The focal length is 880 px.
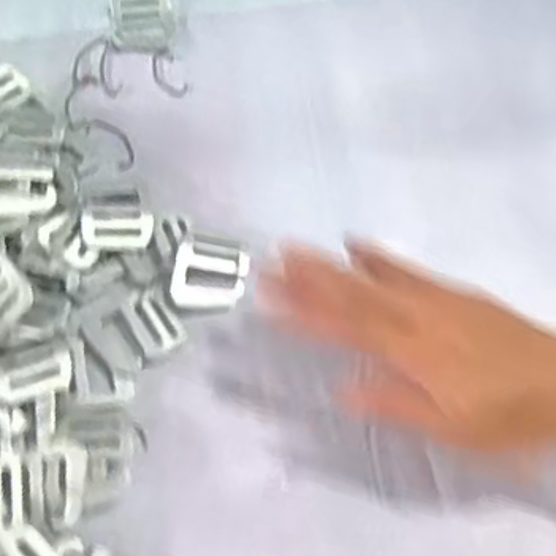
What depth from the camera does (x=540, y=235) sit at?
1.635ft

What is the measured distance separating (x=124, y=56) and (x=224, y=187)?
0.383 ft

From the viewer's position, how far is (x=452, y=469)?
1.417 ft

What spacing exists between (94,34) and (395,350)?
297 mm

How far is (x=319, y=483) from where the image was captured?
16.98 inches

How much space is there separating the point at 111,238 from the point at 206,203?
5.9cm

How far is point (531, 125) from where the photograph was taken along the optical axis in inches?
20.92

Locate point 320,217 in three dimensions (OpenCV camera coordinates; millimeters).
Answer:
(25, -35, 504)

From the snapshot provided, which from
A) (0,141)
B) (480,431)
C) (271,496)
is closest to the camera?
(480,431)

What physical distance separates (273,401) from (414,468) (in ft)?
0.250

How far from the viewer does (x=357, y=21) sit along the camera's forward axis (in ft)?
1.843

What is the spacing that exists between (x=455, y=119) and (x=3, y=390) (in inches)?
11.89

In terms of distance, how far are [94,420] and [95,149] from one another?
0.538 ft

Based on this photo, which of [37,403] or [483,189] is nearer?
[37,403]

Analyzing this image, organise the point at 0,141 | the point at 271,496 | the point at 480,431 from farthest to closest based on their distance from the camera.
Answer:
the point at 0,141 > the point at 271,496 > the point at 480,431

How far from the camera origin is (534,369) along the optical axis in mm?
384

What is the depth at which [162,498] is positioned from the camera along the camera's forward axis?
42.5 cm

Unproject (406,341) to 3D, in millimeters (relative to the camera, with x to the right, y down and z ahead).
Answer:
(58, 28, 400)

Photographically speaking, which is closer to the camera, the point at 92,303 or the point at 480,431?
the point at 480,431

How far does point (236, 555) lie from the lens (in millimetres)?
416

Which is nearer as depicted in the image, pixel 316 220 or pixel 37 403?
pixel 37 403

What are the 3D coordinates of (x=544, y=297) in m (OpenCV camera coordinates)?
(0.148, 0.010, 0.492)

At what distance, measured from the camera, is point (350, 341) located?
40.3cm
